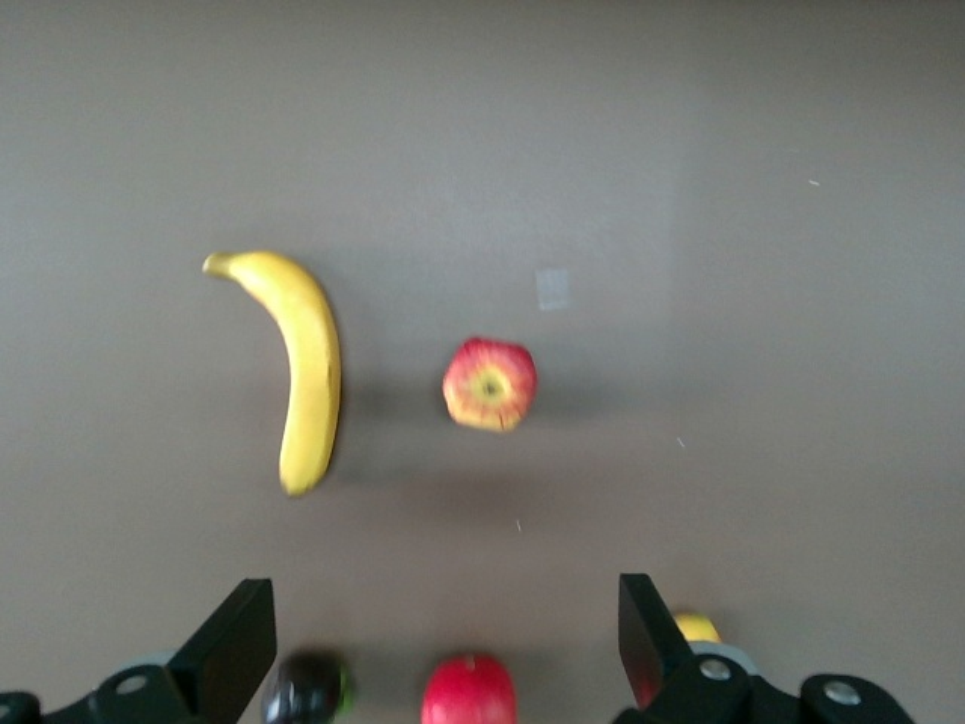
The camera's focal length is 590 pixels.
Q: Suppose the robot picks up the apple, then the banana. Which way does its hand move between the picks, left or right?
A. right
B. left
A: B
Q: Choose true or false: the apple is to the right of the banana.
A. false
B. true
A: B
